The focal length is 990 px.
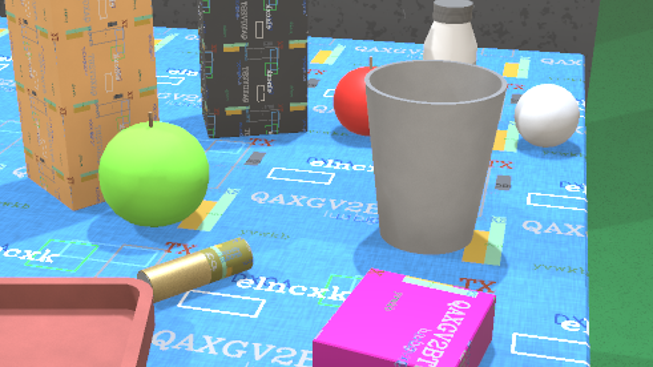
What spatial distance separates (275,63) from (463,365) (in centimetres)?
38.0

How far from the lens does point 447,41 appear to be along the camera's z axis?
0.773 m

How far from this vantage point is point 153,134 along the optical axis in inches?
25.12

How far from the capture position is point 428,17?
1.088m

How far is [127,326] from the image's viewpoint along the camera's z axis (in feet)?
1.793

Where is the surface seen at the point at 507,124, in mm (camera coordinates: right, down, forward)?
(153, -50, 849)

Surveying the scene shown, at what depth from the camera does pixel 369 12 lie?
110.0 centimetres

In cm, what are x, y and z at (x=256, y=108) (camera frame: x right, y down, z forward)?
(-5.8, -6.2, 81.1)

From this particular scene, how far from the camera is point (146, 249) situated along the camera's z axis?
0.636 m

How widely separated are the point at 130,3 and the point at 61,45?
57 millimetres

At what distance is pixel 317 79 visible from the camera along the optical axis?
958 mm

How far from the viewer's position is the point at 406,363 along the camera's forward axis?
47.4cm

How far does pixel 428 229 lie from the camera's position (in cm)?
62.5

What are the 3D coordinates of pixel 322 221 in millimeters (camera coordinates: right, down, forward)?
(-3, 26, 677)
